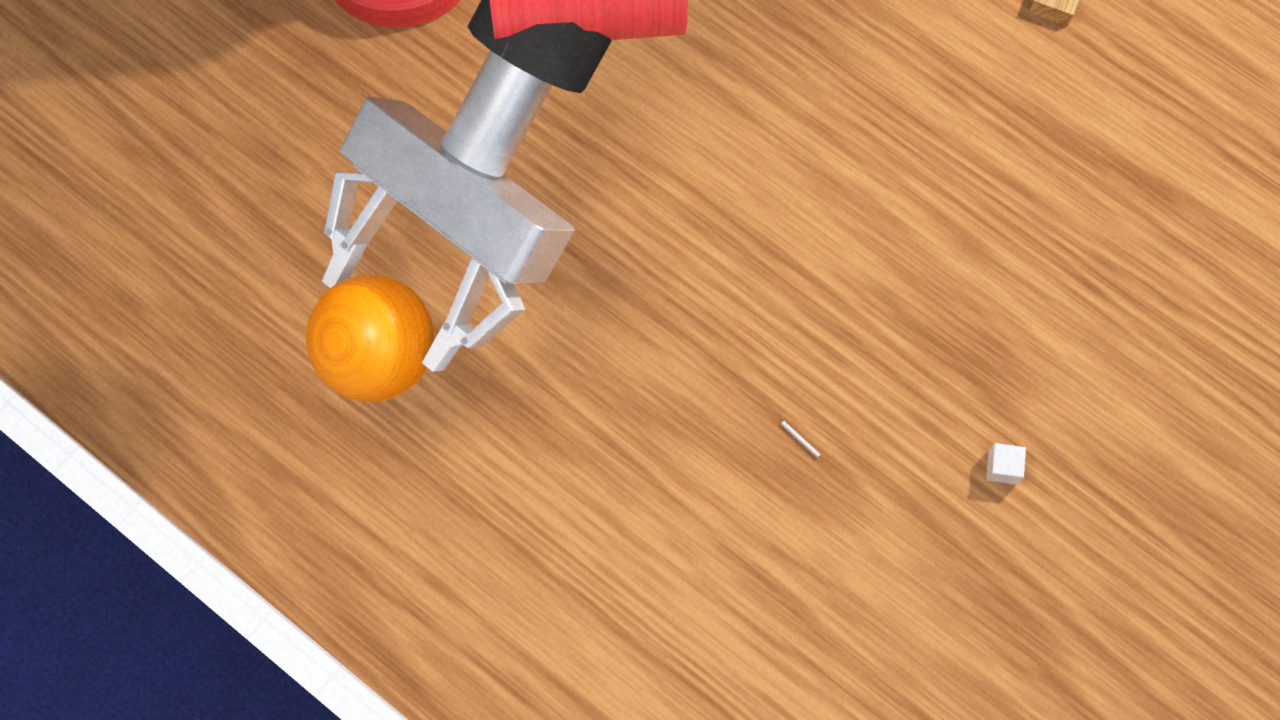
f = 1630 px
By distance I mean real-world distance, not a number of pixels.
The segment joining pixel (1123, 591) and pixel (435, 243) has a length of 0.580 m.
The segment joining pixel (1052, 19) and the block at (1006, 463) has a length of 0.386 m.
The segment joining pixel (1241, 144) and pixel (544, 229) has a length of 0.653 m.
